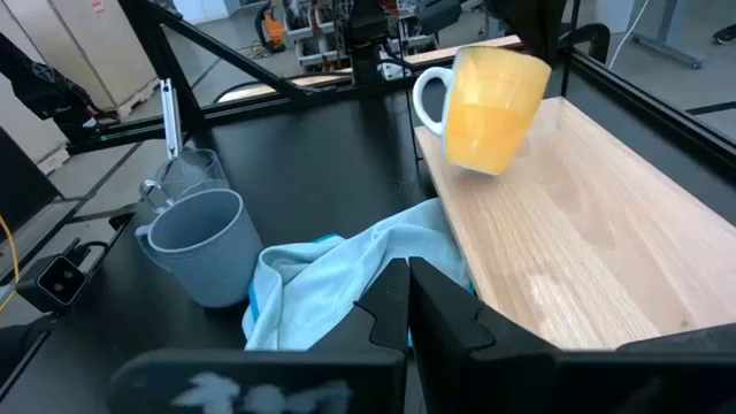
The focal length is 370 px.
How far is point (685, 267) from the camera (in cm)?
25.7
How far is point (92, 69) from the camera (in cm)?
292.6
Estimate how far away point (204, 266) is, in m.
0.31
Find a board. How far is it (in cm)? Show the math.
Location: (598, 219)
Edges: (461, 249), (696, 198)
Apparent size = sqrt((696 - 461)^2 + (249 - 198)^2) = 240 px
Actual size: about 19.6 cm
Depth = focal length * actual size / apparent size = 370 * 19.6 / 240 = 30.2 cm
